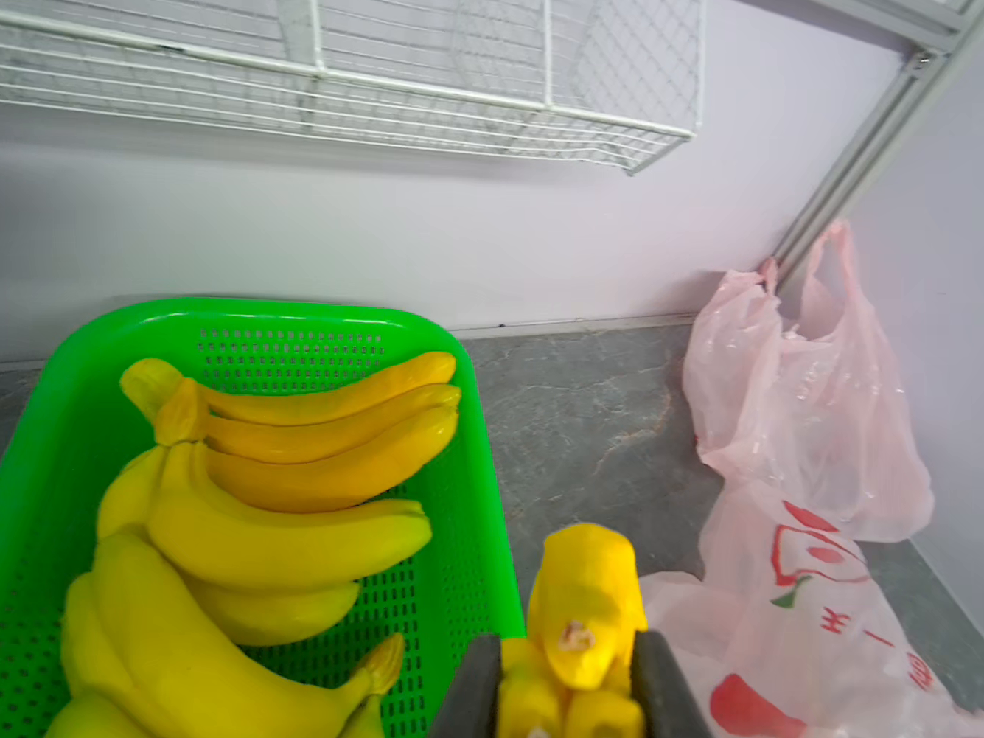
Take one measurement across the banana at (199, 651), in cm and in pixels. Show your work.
Actual span ≈ 13.2 cm
Edge pixels: (98, 612), (351, 711)
Span in pixels = √((351 − 98)² + (711 − 612)²) = 272 px
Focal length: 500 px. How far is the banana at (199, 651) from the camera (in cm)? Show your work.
Distance = focal length × actual span / span in pixels = 500 × 13.2 / 272 = 24.3 cm
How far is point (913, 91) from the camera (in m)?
0.580
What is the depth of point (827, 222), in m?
0.693
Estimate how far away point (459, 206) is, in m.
0.489
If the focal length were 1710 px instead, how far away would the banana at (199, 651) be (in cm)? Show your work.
Distance = focal length × actual span / span in pixels = 1710 × 13.2 / 272 = 83.0 cm
